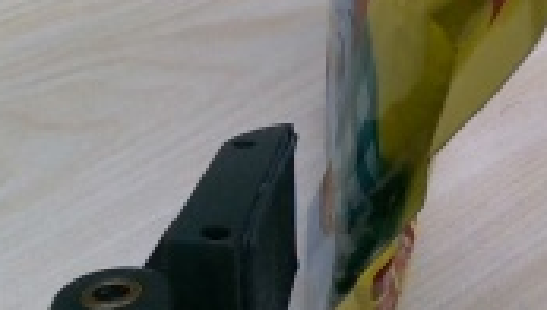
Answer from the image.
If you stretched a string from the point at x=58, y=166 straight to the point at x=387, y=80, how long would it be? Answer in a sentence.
The segment joining the point at x=58, y=166 and the point at x=387, y=80 has a length of 5.6 in.

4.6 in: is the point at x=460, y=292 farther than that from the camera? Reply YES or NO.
YES

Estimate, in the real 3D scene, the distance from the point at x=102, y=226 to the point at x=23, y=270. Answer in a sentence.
A string stretched from the point at x=102, y=226 to the point at x=23, y=270 would measure 0.8 in.

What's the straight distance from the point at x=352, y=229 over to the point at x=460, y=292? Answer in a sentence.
The Euclidean distance from the point at x=352, y=229 to the point at x=460, y=292 measures 3.8 in.

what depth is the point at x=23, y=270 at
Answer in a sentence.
The point at x=23, y=270 is at a depth of 7.0 in.

